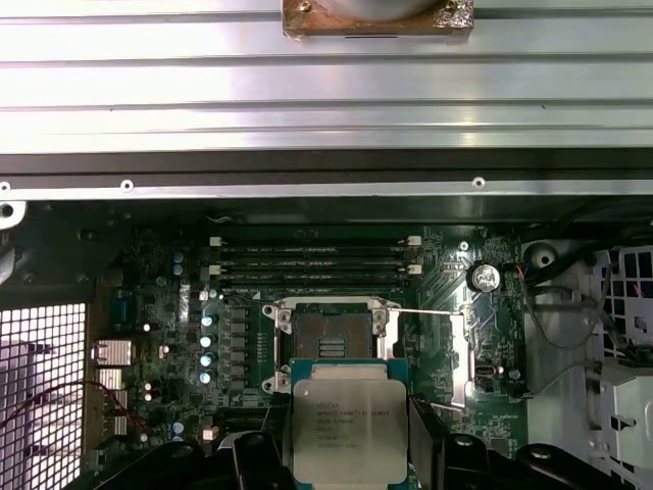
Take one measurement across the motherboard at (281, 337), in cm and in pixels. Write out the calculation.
Real span ≈ 30.0 cm
Endpoints: (110, 335), (524, 341)
Span in the image = √((524 - 110)² + (341 - 335)²) = 414 px
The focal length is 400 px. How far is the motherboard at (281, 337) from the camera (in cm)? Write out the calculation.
Depth = focal length × real span / span in the image = 400 × 30.0 / 414 = 29.0 cm
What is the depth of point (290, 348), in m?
0.297
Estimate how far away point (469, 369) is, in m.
0.296
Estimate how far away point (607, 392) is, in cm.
22.0
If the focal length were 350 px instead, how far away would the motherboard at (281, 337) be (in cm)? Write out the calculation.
Depth = focal length × real span / span in the image = 350 × 30.0 / 414 = 25.4 cm
